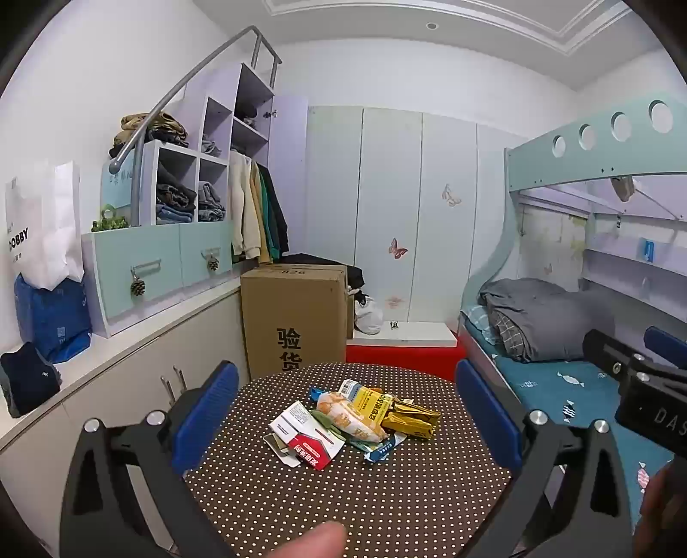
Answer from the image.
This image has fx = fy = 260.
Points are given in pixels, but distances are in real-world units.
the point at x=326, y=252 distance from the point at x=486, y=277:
1.12 m
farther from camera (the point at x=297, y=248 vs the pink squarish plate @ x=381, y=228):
not in this picture
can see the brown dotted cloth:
1
